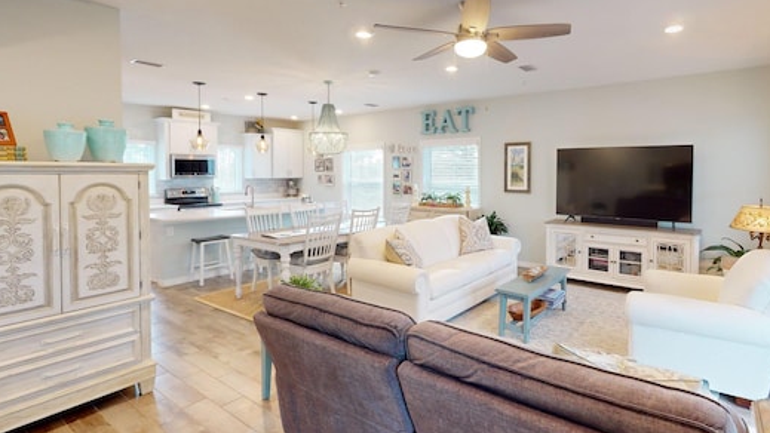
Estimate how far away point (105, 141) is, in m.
2.656
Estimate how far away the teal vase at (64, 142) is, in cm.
243.8
